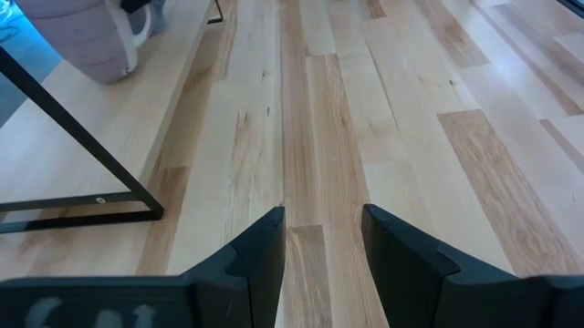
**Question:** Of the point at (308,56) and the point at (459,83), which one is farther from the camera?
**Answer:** I'd go with the point at (308,56).

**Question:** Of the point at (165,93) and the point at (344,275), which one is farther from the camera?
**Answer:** I'd go with the point at (165,93).

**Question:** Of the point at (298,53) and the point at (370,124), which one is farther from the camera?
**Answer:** I'd go with the point at (298,53).

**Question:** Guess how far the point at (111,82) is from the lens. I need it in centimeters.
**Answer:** Its depth is about 35.4 cm.

